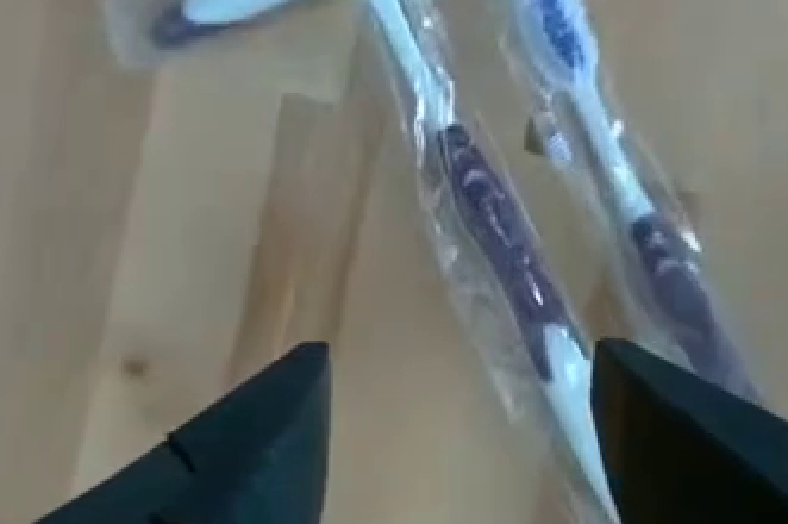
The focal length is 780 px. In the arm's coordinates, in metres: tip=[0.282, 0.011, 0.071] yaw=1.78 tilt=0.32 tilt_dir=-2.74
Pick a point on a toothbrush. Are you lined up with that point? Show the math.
Toothbrush: pixel (555, 29)
Where the gripper would land: (469, 309)
Error right in the picture ≈ 0.020 m
Error up in the picture ≈ 0.064 m
Picture right, in the arm's axes = (cos(yaw), sin(yaw)) = (cos(1.78), sin(1.78)) = (-0.208, 0.978)
Picture up, in the arm's axes = (-sin(yaw), cos(yaw)) = (-0.978, -0.208)
Move = error right · picture right + error up · picture up = 0.020 · (-0.208, 0.978) + 0.064 · (-0.978, -0.208) = (-0.067, 0.006) m
New position = tip + move = (0.282, 0.011) + (-0.067, 0.006) = (0.215, 0.017) m
Length of the move = √((-0.067)² + 0.006²) = 0.067 m
Lined up (within 0.02 m)? 0.067 ≥ 0.02, so no
